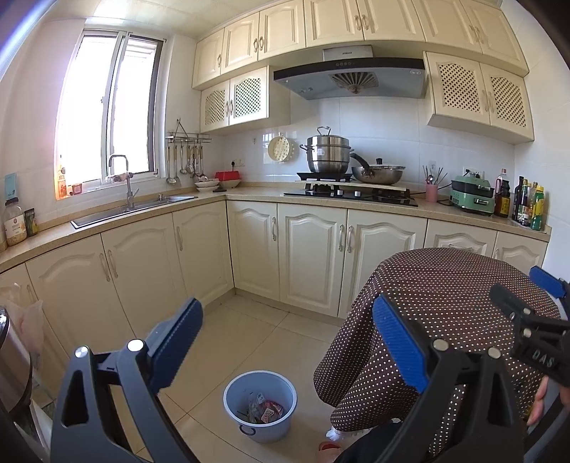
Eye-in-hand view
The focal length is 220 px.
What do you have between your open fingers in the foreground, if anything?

I don't appear to be holding anything.

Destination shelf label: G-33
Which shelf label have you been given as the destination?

The destination shelf label is G-33.

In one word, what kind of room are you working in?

Kitchen

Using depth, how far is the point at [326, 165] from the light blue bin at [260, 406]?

Approximately 4 feet

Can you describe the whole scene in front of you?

I see a kitchen with cream cabinets, a sink under a bright window, and a stove with pots on it beneath a dark range hood. A light blue bin with some rubbish in it stands on the tiled floor. To the right is a table covered with a dark brown, white-dotted cloth.

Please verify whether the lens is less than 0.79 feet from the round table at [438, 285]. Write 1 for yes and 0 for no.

0

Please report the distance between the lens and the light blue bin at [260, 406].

Approximately 2 feet

